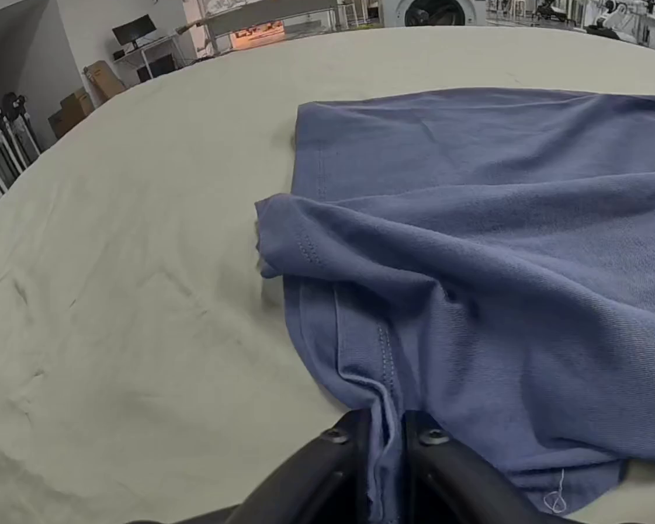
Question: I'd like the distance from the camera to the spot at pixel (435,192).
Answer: 17.0 centimetres

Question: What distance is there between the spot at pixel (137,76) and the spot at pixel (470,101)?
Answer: 634.5 centimetres

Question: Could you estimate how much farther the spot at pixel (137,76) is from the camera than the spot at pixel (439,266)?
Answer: 445.0 centimetres

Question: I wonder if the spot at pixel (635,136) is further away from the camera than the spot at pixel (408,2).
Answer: nope

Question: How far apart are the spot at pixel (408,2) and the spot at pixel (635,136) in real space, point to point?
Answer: 182.1 centimetres

